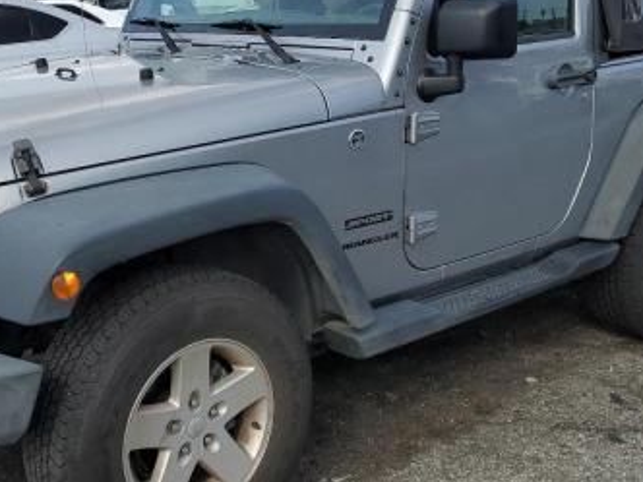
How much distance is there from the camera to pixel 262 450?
3.07m

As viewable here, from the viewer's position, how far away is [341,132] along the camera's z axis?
10.6ft

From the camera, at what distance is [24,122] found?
282 centimetres

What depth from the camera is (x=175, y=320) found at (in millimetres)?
2715

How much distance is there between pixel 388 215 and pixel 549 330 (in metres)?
1.90

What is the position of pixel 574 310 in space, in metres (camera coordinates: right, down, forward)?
(1.24, 0.34, 5.28)

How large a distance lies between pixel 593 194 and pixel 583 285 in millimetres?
561

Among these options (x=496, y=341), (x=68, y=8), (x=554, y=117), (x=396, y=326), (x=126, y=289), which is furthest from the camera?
(x=68, y=8)

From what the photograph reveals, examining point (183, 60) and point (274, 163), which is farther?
point (183, 60)

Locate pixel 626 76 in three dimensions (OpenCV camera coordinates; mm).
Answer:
(1243, -674, 4380)

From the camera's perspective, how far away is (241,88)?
124 inches

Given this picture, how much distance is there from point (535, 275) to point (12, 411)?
2.25 m

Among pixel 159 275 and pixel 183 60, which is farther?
pixel 183 60

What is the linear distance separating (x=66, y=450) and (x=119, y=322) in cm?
35

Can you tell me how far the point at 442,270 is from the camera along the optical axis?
370cm

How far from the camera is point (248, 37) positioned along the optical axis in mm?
3763

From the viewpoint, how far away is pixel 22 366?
2460 millimetres

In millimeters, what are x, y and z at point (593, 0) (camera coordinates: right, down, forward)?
(1071, -950, 4220)

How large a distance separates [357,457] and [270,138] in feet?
4.31

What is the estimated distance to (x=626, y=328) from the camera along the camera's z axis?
15.6 ft

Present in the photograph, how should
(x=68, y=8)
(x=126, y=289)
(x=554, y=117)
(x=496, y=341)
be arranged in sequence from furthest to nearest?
(x=68, y=8) → (x=496, y=341) → (x=554, y=117) → (x=126, y=289)

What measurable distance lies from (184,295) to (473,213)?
137 cm

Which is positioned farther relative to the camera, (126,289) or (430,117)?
(430,117)
